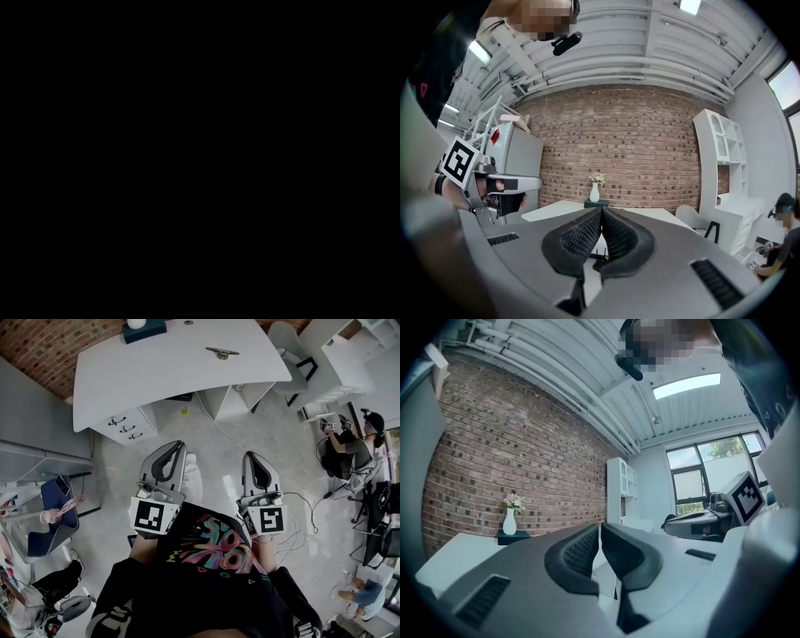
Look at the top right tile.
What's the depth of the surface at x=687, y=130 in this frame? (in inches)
42 in.
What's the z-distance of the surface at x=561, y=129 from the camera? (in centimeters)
133 cm.
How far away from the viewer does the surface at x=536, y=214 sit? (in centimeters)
61 cm.
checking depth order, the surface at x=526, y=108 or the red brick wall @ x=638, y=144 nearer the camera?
The red brick wall @ x=638, y=144.
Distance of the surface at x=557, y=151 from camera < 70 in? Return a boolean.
True
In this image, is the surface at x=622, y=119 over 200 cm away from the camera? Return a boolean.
False
